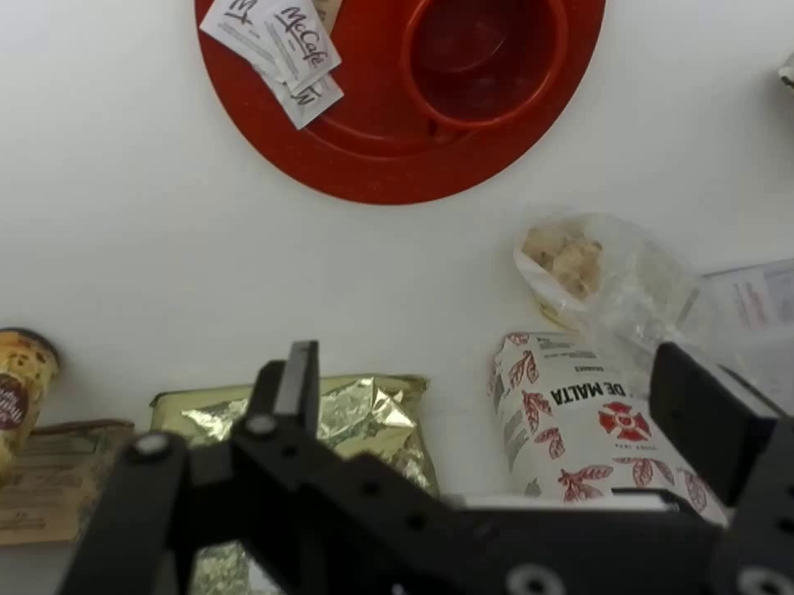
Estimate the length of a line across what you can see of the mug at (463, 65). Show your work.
Actual size ≈ 9.4 cm
Opposite edges: (399, 65), (562, 65)
Size in the image = 562 - 399 = 163 px
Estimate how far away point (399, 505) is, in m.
0.089
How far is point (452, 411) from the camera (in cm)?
66.3
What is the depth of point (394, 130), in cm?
45.2
